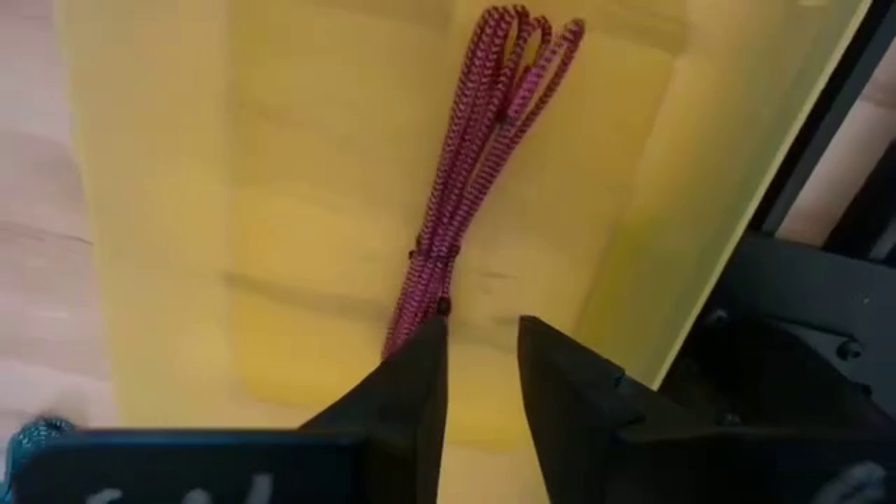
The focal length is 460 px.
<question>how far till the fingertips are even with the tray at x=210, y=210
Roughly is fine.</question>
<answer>11cm.</answer>
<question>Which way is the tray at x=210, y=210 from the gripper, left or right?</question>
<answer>Left.</answer>
